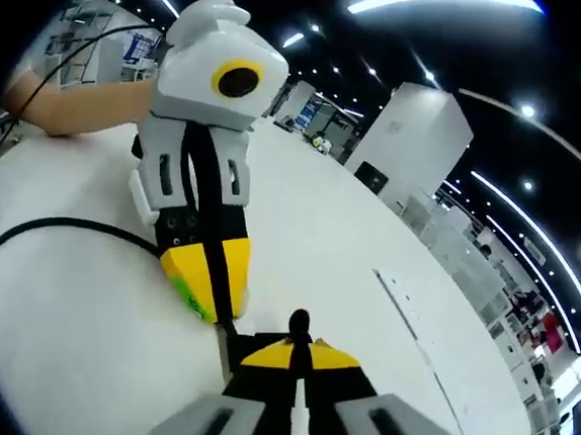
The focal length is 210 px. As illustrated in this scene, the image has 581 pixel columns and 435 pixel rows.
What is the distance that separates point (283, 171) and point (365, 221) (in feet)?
0.774

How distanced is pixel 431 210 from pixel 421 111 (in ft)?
5.023

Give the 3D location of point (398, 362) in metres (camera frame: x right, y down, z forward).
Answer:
(0.107, 0.141, 0.154)

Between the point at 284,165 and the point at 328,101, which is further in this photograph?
the point at 328,101

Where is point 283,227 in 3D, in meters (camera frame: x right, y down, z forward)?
(-0.008, 0.012, 0.262)

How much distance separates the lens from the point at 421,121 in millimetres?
2382

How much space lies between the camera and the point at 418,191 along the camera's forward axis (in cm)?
225.7

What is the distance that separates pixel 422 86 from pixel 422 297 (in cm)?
352.9

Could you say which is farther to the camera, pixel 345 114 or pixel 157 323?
pixel 345 114

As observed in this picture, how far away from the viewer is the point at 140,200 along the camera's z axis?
0.322 ft

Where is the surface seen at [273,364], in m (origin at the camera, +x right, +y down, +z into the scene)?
(-0.008, 0.062, 0.075)

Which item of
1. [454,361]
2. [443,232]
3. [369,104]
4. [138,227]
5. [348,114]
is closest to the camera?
[138,227]

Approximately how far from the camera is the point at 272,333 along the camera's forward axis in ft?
0.418

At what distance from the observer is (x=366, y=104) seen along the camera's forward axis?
15.168 ft

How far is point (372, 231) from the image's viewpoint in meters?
0.471

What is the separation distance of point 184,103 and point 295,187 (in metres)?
0.329

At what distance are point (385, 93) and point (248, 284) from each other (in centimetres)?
492.2

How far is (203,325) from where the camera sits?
109 mm

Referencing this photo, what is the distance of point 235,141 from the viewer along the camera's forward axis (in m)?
0.150

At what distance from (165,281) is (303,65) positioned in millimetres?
6328

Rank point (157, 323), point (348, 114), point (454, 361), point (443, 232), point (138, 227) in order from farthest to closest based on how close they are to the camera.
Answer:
point (348, 114) > point (443, 232) > point (454, 361) > point (138, 227) > point (157, 323)

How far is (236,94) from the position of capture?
0.366 ft

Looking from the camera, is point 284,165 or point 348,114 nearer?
point 284,165
